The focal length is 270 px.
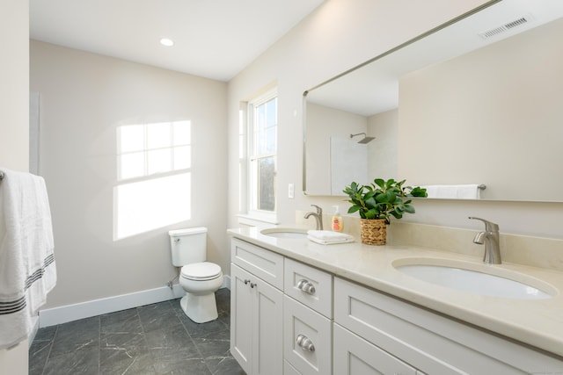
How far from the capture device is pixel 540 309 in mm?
612

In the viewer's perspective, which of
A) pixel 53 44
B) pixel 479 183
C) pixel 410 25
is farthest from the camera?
pixel 53 44

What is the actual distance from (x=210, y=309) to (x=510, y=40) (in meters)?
2.69

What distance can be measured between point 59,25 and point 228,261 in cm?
270

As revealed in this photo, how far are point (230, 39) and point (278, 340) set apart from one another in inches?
91.9

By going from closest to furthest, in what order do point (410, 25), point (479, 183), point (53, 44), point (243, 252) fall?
point (479, 183) → point (410, 25) → point (243, 252) → point (53, 44)

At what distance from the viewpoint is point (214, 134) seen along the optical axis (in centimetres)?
319

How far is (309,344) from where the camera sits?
1.12 meters

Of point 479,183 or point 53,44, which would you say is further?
point 53,44

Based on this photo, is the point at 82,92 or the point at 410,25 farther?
the point at 82,92

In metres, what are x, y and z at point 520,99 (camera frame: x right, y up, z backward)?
(0.88, 0.33, -0.99)

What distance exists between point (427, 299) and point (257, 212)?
231 centimetres

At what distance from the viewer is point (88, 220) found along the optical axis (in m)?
2.52

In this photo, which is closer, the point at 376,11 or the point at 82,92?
the point at 376,11

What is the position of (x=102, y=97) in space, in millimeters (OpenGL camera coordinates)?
(-1731, 876, -2580)

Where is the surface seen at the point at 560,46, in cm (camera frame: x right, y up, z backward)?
(95, 48, -91)

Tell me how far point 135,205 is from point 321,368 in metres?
2.42

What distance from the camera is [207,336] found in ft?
7.11

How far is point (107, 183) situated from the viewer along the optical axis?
103 inches

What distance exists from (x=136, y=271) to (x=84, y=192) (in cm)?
93

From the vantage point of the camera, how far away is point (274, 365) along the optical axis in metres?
1.35

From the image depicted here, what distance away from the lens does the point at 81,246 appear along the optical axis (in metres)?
2.49

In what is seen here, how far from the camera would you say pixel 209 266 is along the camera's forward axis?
2.54m
